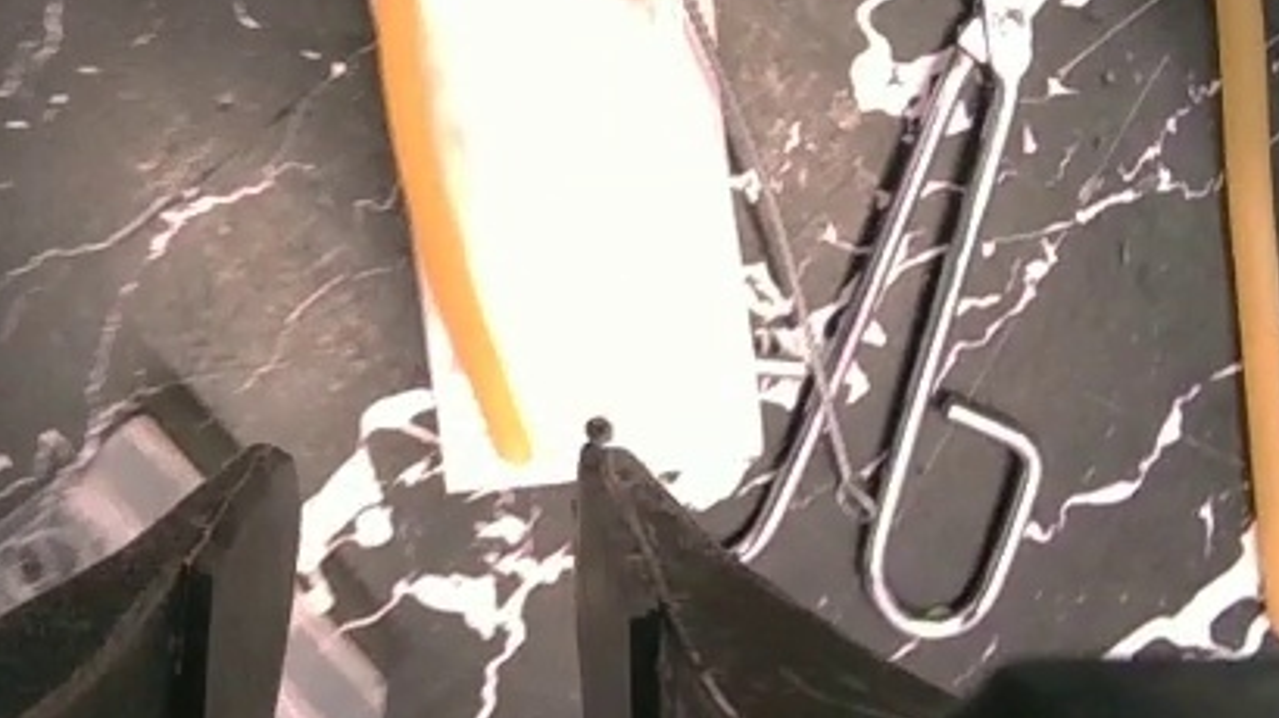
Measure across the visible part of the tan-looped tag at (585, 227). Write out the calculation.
Actual span ≈ 4.8 cm
Edges: (467, 240), (731, 213)
Span in the image = sqrt((731 - 467)^2 + (240 - 213)^2) = 265 px
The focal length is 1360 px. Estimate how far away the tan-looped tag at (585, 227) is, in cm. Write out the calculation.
Depth = focal length * actual span / span in the image = 1360 * 4.8 / 265 = 24.6 cm
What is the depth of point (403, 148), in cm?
23.9
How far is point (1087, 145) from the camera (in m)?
0.25
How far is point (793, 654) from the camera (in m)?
0.09
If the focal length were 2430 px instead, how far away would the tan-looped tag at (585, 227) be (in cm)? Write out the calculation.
Depth = focal length * actual span / span in the image = 2430 * 4.8 / 265 = 44.0 cm
